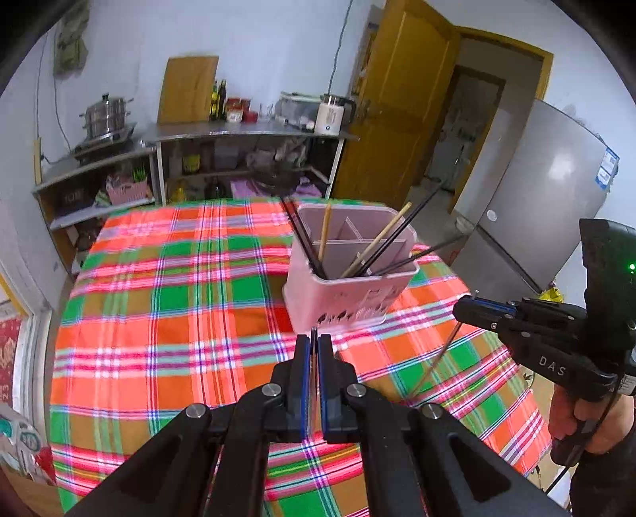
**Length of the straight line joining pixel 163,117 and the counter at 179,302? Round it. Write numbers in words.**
fifty-five inches

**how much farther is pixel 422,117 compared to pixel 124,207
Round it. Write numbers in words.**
twenty-two inches

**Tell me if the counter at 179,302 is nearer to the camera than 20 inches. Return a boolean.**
true

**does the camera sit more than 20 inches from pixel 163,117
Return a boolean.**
true

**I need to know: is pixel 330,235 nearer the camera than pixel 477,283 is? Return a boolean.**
true

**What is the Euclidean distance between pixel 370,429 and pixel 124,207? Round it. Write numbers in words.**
fifty-three inches

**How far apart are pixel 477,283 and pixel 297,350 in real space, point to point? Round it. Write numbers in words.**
fifty inches

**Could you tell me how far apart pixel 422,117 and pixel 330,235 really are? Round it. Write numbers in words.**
seventy-three inches

